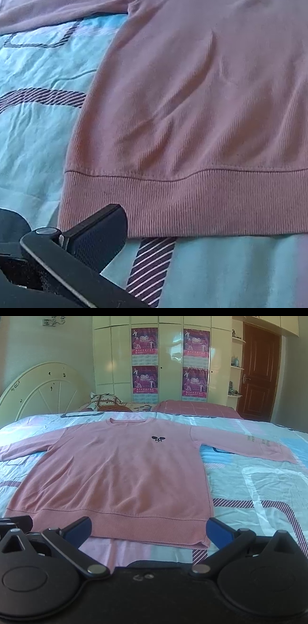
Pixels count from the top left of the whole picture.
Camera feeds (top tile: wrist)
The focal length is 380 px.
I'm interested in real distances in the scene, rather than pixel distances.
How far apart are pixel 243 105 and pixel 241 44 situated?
0.374 ft

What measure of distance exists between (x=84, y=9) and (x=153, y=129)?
264 mm

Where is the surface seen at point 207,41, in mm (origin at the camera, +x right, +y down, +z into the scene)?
(62, -135, 453)

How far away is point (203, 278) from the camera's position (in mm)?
258

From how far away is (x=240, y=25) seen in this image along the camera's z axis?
0.469 metres

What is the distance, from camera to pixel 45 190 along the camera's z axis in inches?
13.03

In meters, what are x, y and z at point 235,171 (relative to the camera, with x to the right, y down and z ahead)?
(0.066, 0.015, 0.310)

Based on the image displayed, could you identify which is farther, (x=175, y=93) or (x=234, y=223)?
(x=175, y=93)

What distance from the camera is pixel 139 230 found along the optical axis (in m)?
0.286

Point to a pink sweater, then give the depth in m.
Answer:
(295, 89), 0.367 m

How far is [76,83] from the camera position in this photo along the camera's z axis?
42.5cm

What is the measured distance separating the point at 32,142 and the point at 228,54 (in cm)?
23.8

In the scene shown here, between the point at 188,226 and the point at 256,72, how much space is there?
199 mm

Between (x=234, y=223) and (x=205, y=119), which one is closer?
(x=234, y=223)

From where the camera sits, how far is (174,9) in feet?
1.688

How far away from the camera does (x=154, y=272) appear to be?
0.875ft

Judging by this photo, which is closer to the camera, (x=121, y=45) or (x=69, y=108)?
(x=69, y=108)

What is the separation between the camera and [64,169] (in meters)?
0.343
